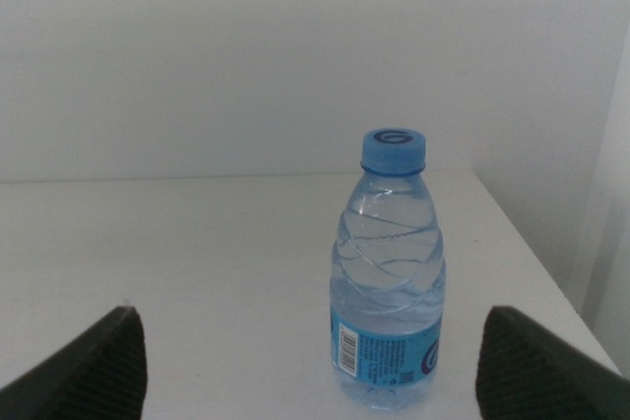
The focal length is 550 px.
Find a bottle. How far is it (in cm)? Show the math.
Pixel: (387, 281)
Endpoints: (332, 269), (444, 269)
Apparent size = 444 - 332 = 112 px
Physical size: about 5.8 cm
Depth = focal length * physical size / apparent size = 550 * 5.8 / 112 = 28.5 cm
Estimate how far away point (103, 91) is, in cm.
60.7
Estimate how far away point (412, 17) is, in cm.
55.7
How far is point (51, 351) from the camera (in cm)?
38.3
